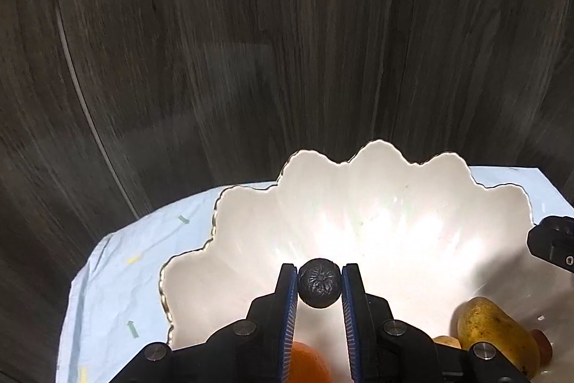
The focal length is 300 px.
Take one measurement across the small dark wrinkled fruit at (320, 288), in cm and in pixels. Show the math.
Actual size ~ 2.2 cm
Opposite edges: (320, 258), (320, 308)
Size in pixels = 308 - 258 = 50 px
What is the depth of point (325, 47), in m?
0.36
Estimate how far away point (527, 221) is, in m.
0.19
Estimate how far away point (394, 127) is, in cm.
52.7
